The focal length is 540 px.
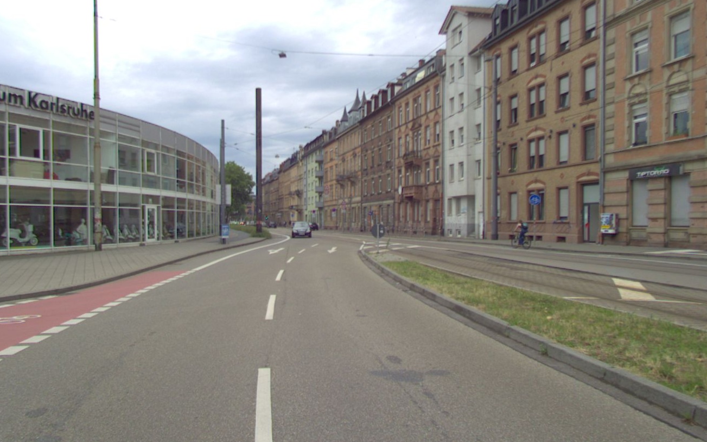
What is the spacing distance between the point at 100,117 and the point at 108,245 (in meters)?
6.53

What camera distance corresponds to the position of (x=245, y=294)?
1137 centimetres

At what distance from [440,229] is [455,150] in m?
6.87

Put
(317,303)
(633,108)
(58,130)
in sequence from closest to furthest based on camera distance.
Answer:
(317,303) < (58,130) < (633,108)

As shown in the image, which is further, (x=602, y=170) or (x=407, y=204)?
(x=407, y=204)

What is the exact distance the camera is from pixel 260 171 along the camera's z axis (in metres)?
46.3

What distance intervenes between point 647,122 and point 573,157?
18.2ft

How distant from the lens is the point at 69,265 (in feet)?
59.4

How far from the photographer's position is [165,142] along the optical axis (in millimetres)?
33136

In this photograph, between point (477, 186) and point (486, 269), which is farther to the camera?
point (477, 186)

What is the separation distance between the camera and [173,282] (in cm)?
1442

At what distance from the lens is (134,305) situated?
10026 millimetres

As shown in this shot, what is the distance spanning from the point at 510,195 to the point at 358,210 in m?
38.2

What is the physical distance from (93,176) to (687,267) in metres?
25.5

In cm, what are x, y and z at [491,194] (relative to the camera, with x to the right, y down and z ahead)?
(1020, -190, 4233)

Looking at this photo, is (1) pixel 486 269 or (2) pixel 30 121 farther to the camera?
(2) pixel 30 121

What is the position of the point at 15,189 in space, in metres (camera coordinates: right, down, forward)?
(-15.29, -1.39, 22.87)

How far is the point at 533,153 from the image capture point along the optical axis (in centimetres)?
3738

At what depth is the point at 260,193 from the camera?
4639cm

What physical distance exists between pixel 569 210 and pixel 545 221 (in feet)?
7.22

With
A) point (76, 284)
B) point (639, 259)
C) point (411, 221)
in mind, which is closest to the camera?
point (76, 284)

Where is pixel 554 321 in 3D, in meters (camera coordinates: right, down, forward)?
(2.49, 1.23, 7.15)

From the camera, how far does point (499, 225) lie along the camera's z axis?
41.1 meters
